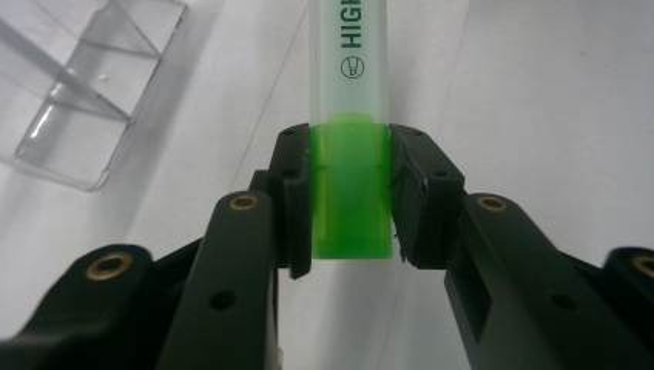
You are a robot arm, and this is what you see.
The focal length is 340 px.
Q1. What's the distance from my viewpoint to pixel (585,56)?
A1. ~0.178 m

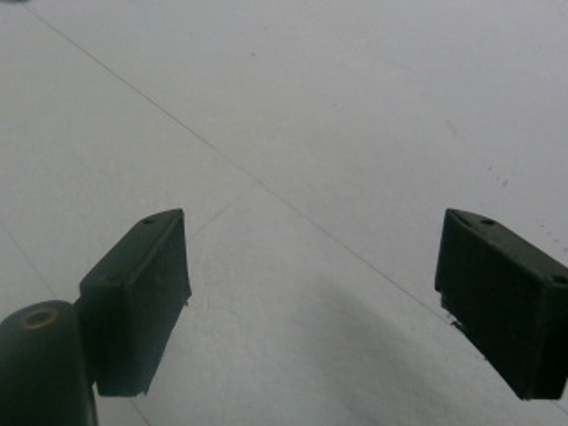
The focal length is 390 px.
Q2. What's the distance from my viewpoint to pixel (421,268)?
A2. ~0.151 m

